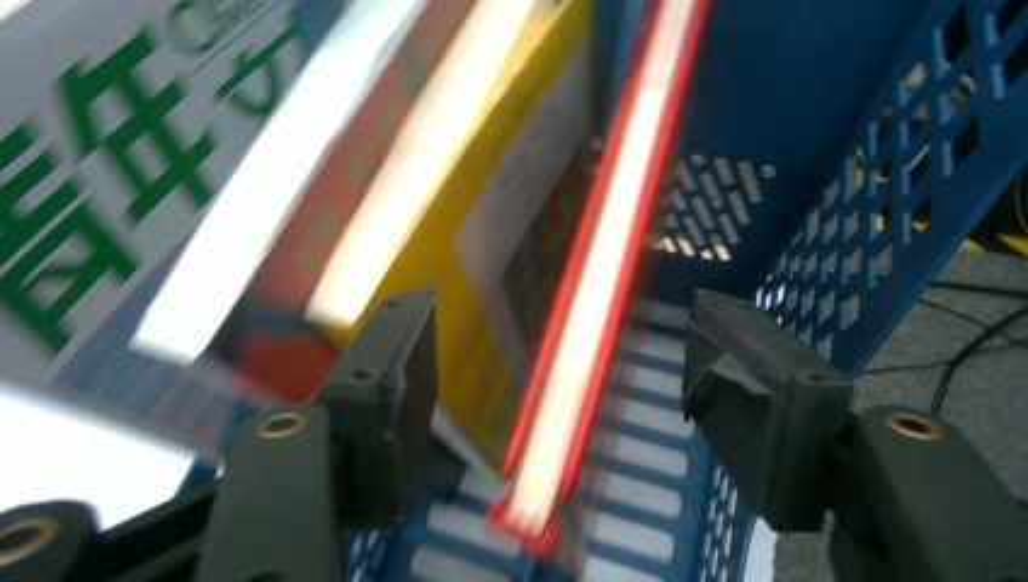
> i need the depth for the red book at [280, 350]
4.7 inches
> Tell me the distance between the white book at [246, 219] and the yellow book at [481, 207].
2.8 inches
